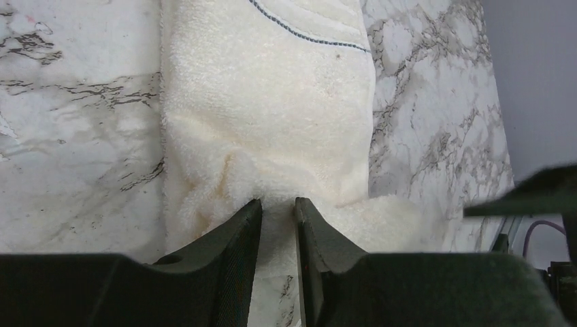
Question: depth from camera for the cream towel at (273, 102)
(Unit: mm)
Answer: 163 mm

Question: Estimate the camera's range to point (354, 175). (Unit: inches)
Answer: 8.0 in

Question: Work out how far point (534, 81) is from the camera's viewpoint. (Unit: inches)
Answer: 21.9 in

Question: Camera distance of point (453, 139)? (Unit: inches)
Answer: 15.4 in

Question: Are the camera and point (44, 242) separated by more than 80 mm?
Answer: Yes

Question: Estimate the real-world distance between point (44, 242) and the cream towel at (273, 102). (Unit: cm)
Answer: 11.6 cm

